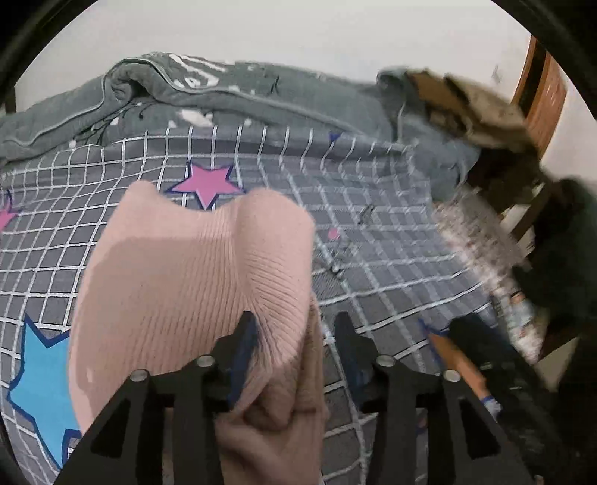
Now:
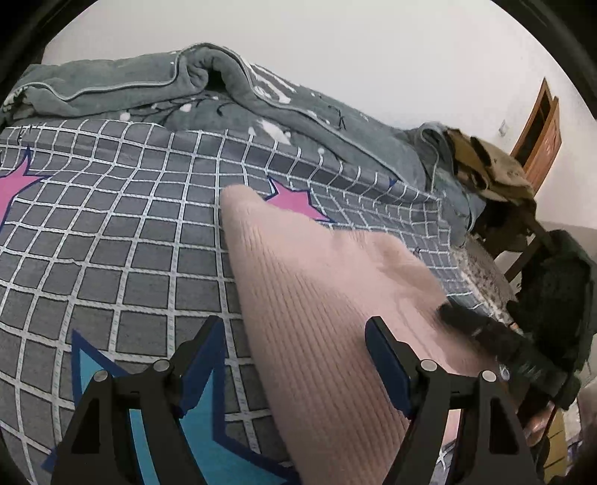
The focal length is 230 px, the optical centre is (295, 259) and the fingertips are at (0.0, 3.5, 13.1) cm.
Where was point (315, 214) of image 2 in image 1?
[228, 188]
